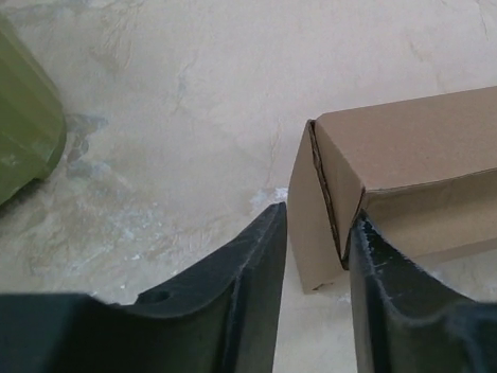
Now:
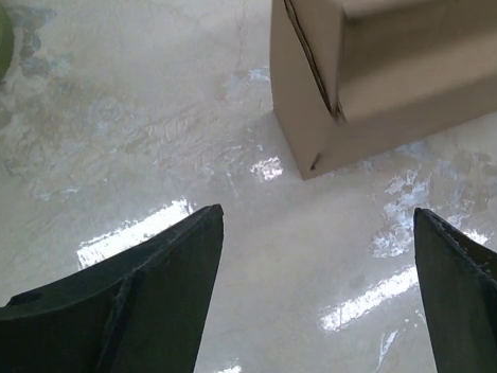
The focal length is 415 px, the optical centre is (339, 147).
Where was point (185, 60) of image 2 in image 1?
[218, 174]
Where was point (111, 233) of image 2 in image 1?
hidden
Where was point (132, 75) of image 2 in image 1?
[166, 184]
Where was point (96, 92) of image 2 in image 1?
[130, 198]
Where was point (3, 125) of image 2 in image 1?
[37, 223]
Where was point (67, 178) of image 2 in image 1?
[85, 282]
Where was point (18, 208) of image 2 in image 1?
hidden
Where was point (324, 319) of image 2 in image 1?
out of view
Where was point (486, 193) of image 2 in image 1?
out of view
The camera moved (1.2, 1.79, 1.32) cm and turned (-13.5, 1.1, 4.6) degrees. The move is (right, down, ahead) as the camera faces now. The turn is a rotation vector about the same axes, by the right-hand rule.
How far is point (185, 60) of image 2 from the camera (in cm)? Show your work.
Match in image 1: (218, 174)
Lens distortion: small
Without the rotation = (218, 174) rotated by (13.5, -1.1, -4.6) degrees = (207, 86)
Shift in y = 86 - 60 = 26 px
Pixels from centre = 86 - 147 = -61 px
Depth = (focal length · move down - pixels from centre · move ahead) / shift = (415 · 1.79 - (-61) · 1.32) / 26 = (742.85 - (-80.52)) / 26 = 823.37 / 26 = 31.7 cm
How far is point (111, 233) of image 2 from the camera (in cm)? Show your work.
Match in image 1: hidden, so can't triangulate
Depth by eye ≈ 28.7 cm
